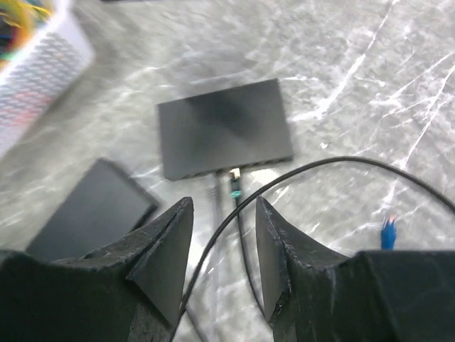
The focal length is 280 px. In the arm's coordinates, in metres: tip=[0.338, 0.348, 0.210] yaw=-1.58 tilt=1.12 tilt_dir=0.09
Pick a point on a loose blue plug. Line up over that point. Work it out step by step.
Loose blue plug: pixel (387, 231)
Spot straight below the gripper: (260, 222)
Error right in the image ≈ 0.136 m
Error up in the image ≈ -0.011 m
Image right, in the arm's axes = (cos(yaw), sin(yaw)) = (cos(-1.58), sin(-1.58)) = (-0.009, -1.000)
Image up, in the arm's axes = (-sin(yaw), cos(yaw)) = (1.000, -0.009)
Move = error right × image right + error up × image up = 0.136 × (-0.009, -1.000) + (-0.011) × (1.000, -0.009) = (-0.012, -0.136) m
Goal = tip + move = (0.338, 0.348) + (-0.012, -0.136) = (0.326, 0.212) m
Length of the move = √((-0.012)² + (-0.136)²) = 0.137 m
Lined up before moving (within 0.02 m)? 0.137 ≥ 0.02, so no
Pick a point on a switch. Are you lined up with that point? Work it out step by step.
Switch: pixel (225, 128)
Spot straight below the gripper: (260, 222)
Error right in the image ≈ -0.039 m
Error up in the image ≈ 0.110 m
Image right, in the arm's axes = (cos(yaw), sin(yaw)) = (cos(-1.58), sin(-1.58)) = (-0.009, -1.000)
Image up, in the arm's axes = (-sin(yaw), cos(yaw)) = (1.000, -0.009)
Move = error right × image right + error up × image up = -0.039 × (-0.009, -1.000) + 0.110 × (1.000, -0.009) = (0.110, 0.038) m
Goal = tip + move = (0.338, 0.348) + (0.110, 0.038) = (0.448, 0.386) m
Length of the move = √(0.110² + 0.038²) = 0.116 m
Lined up (within 0.02 m)? 0.116 ≥ 0.02, so no
